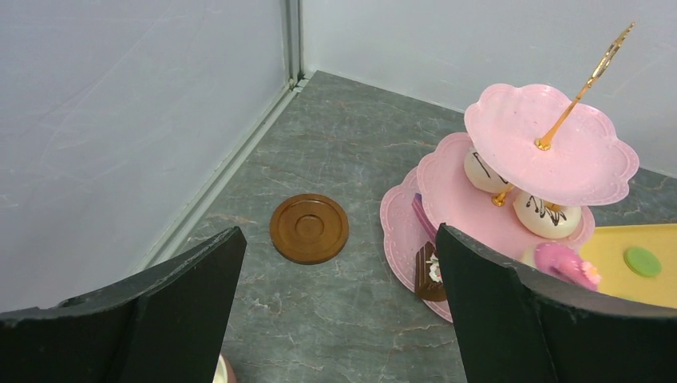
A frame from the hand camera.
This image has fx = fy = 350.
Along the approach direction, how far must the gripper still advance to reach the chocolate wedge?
0.090 m
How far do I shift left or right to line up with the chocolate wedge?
right by 0.103 m
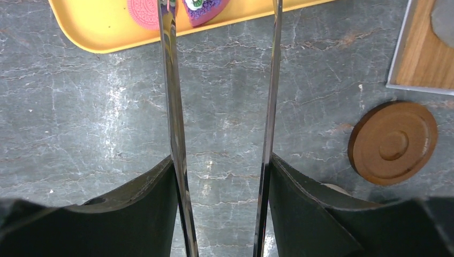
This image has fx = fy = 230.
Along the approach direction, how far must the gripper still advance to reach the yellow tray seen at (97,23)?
0.137 m
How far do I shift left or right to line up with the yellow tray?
left by 0.121 m
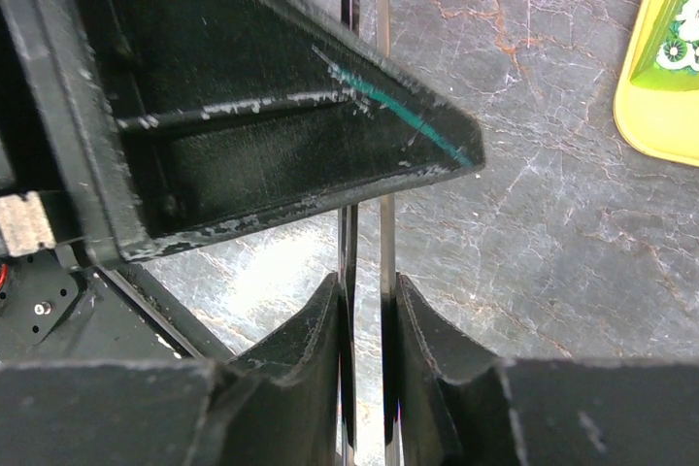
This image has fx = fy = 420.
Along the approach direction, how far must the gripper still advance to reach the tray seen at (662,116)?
0.143 m
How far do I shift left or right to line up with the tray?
right by 0.188 m
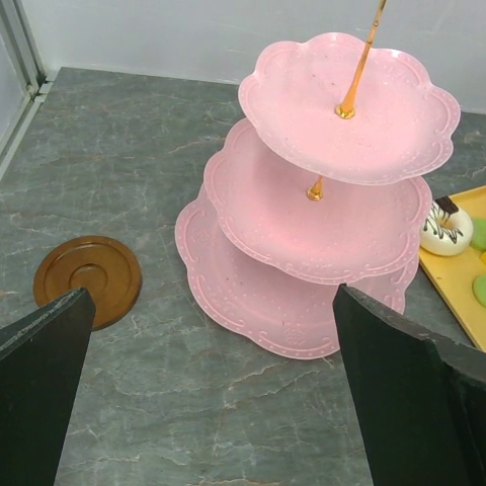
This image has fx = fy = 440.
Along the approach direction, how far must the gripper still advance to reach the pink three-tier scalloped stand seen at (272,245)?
0.153 m
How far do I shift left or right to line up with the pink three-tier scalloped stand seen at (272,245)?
right by 0.048 m
